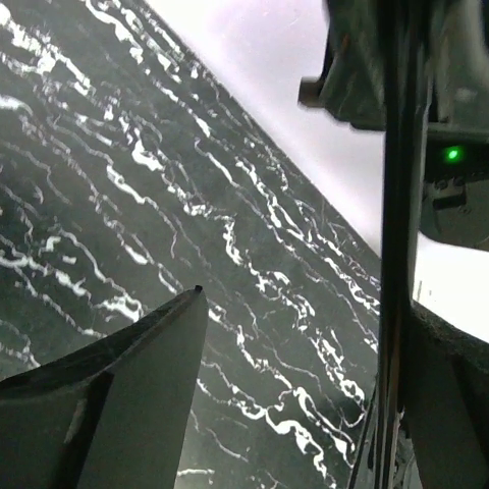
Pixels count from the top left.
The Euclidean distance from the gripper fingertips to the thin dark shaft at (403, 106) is 8.2 centimeters.
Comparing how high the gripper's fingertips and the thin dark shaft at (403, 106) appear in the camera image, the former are lower.
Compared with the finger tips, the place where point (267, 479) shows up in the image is lower.
